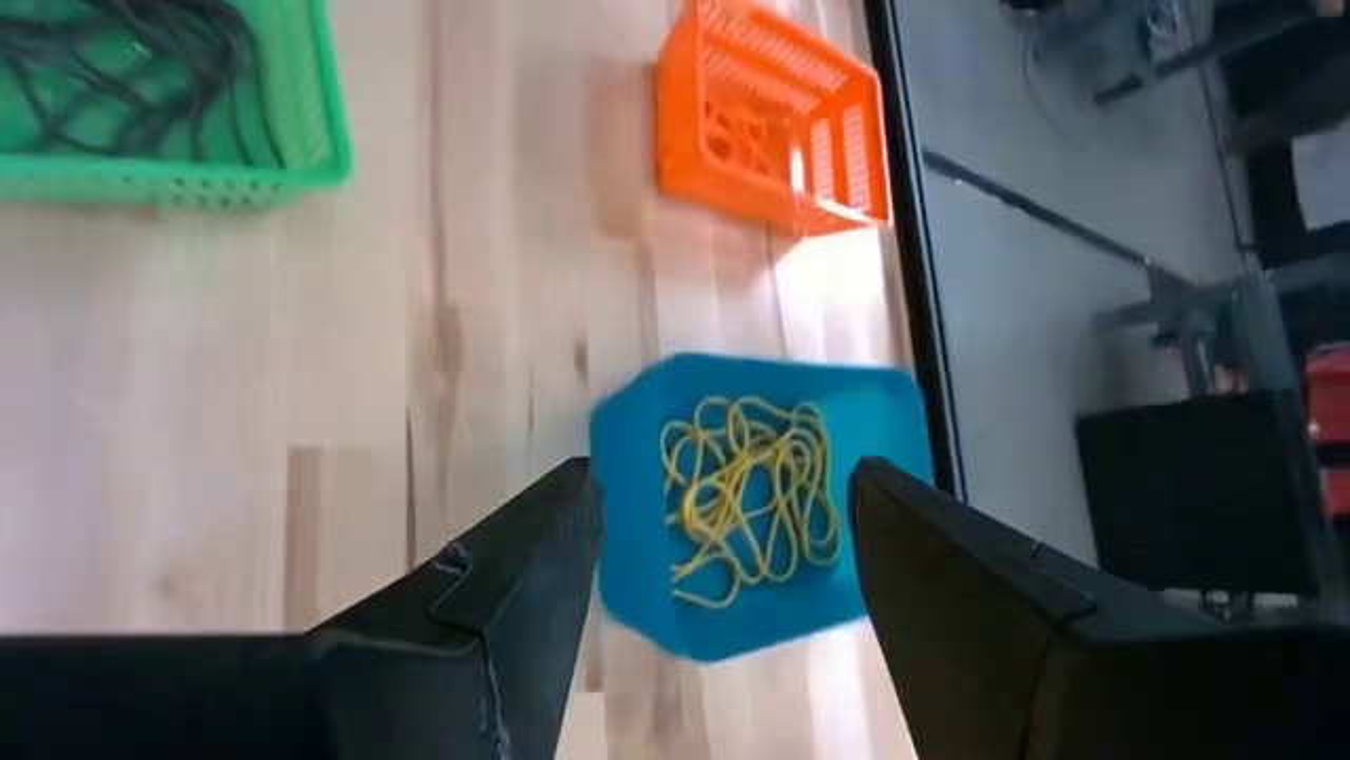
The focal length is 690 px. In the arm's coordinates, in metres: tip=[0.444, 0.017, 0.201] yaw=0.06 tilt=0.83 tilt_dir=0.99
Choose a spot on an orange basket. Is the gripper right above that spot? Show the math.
Orange basket: pixel (770, 150)
Spot straight below the gripper: (414, 538)
Error right in the picture: about 0.202 m
Error up in the picture: about 0.252 m
Picture right, in the arm's axes = (cos(yaw), sin(yaw)) = (cos(0.06), sin(0.06)) = (0.998, 0.060)
Picture up, in the arm's axes = (-sin(yaw), cos(yaw)) = (-0.060, 0.998)
Move = error right * picture right + error up * picture up = 0.202 * (0.998, 0.060) + 0.252 * (-0.060, 0.998) = (0.186, 0.264) m
Goal = tip + move = (0.444, 0.017) + (0.186, 0.264) = (0.630, 0.281) m
Length of the move = sqrt(0.186^2 + 0.264^2) = 0.323 m
Lined up (within 0.02 m)? 0.323 >= 0.02, so no
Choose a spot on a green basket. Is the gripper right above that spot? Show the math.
Green basket: pixel (76, 178)
Spot straight below the gripper: (414, 538)
Error right in the picture: about -0.117 m
Error up in the picture: about 0.097 m
Picture right, in the arm's axes = (cos(yaw), sin(yaw)) = (cos(0.06), sin(0.06)) = (0.998, 0.060)
Picture up, in the arm's axes = (-sin(yaw), cos(yaw)) = (-0.060, 0.998)
Move = error right * picture right + error up * picture up = -0.117 * (0.998, 0.060) + 0.097 * (-0.060, 0.998) = (-0.123, 0.090) m
Goal = tip + move = (0.444, 0.017) + (-0.123, 0.090) = (0.321, 0.107) m
Length of the move = sqrt((-0.123)^2 + 0.090^2) = 0.152 m
Lined up (within 0.02 m)? 0.152 >= 0.02, so no
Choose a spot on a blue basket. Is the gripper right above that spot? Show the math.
Blue basket: pixel (870, 400)
Spot straight below the gripper: (414, 538)
Error right in the picture: about 0.244 m
Error up in the picture: about 0.083 m
Picture right, in the arm's axes = (cos(yaw), sin(yaw)) = (cos(0.06), sin(0.06)) = (0.998, 0.060)
Picture up, in the arm's axes = (-sin(yaw), cos(yaw)) = (-0.060, 0.998)
Move = error right * picture right + error up * picture up = 0.244 * (0.998, 0.060) + 0.083 * (-0.060, 0.998) = (0.239, 0.097) m
Goal = tip + move = (0.444, 0.017) + (0.239, 0.097) = (0.683, 0.114) m
Length of the move = sqrt(0.239^2 + 0.097^2) = 0.258 m
Lined up (within 0.02 m)? 0.258 >= 0.02, so no
